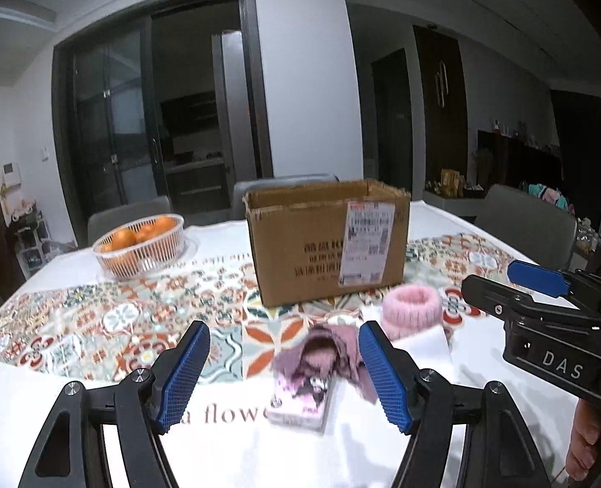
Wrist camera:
point (215, 418) depth (from camera) ... 0.207 meters
point (90, 114) z-depth ... 1.202 meters
dist point (202, 415) to point (90, 114) ... 2.047 meters
estimated depth of point (433, 172) ... 2.506 meters
extra camera distance point (470, 314) compared to point (202, 415) ... 0.110 meters
depth at point (324, 461) ... 0.163 meters
camera range to point (71, 337) ... 0.296 meters
